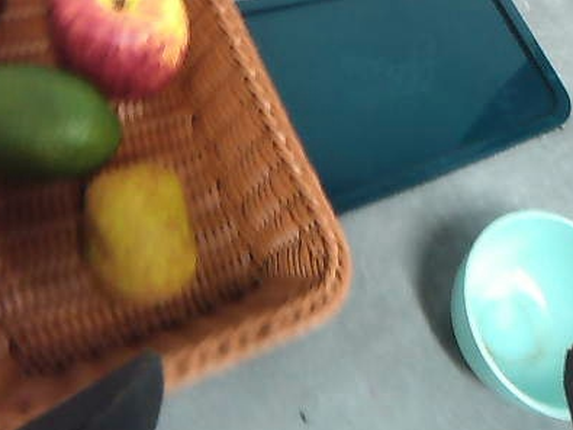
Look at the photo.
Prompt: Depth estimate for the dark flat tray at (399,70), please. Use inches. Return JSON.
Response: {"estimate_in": 18.6}

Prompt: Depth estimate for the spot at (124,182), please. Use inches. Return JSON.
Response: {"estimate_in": 12.9}

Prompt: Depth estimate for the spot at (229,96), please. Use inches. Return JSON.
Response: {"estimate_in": 15.0}

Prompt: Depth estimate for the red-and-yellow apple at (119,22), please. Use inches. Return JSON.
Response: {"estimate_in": 13.6}

